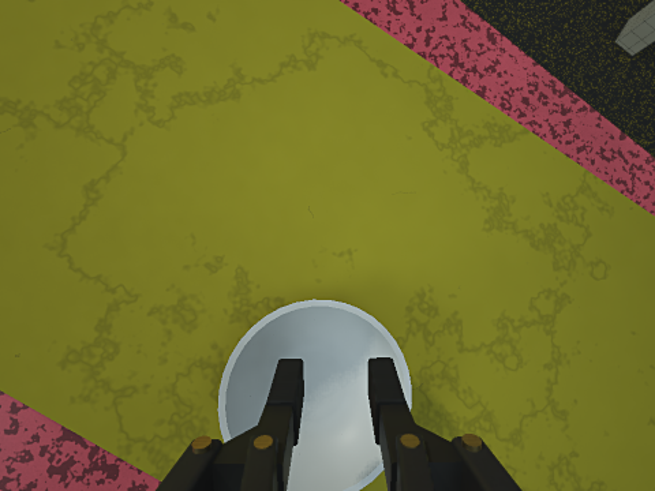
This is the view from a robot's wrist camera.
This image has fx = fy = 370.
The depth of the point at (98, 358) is 0.18 metres.
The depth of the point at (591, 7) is 1.19 metres.
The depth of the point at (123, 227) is 0.19 metres.
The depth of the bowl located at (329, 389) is 0.19 metres.
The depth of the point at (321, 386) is 0.19 metres.
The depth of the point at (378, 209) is 0.21 metres.
